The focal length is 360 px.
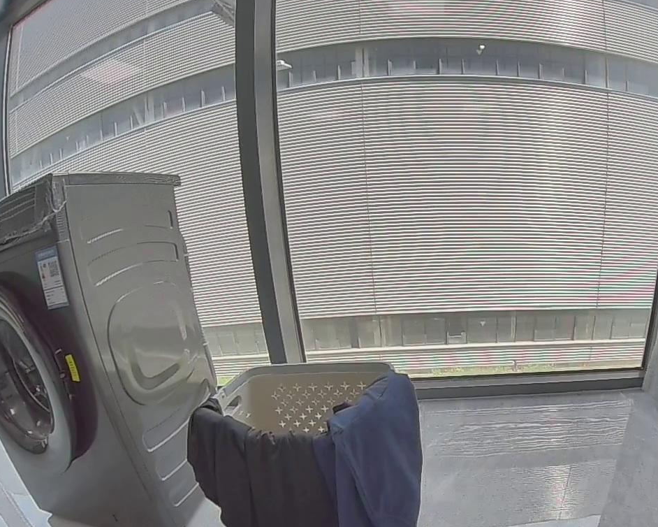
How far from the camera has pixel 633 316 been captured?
1117mm

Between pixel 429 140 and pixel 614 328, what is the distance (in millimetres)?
1021

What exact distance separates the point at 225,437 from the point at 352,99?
1114 millimetres

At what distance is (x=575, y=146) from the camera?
1109 millimetres

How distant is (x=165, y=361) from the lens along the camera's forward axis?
0.87m

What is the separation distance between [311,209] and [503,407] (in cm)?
98.9

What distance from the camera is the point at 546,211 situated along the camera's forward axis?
1.16 metres

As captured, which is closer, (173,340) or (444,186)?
(173,340)

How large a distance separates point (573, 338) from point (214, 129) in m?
1.56

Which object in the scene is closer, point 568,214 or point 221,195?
point 568,214

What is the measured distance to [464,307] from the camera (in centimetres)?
127.8

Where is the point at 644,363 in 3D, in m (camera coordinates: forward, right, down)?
(1.098, 1.290, 0.346)

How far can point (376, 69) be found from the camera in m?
1.24

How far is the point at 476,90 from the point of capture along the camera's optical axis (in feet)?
3.83

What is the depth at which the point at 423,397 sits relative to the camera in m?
1.26

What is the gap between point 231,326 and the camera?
4.823ft

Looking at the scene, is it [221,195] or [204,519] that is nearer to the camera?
[204,519]

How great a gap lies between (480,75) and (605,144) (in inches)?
19.88

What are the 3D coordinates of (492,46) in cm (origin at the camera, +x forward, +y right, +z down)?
(113.4, 49.5, -78.0)

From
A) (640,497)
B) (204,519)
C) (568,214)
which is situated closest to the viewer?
(640,497)

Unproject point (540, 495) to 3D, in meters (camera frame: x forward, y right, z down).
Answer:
(0.657, 0.502, 0.554)

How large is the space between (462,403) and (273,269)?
2.671ft

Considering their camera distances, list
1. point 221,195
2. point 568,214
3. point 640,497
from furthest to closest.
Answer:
point 221,195
point 568,214
point 640,497
